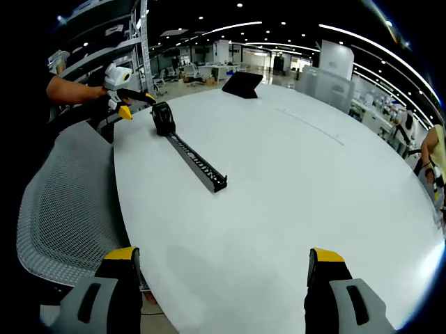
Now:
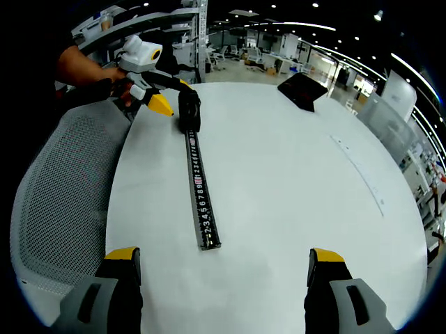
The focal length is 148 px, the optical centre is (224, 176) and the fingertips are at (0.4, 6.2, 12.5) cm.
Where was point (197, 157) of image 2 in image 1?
[186, 147]
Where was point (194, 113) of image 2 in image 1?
[169, 119]
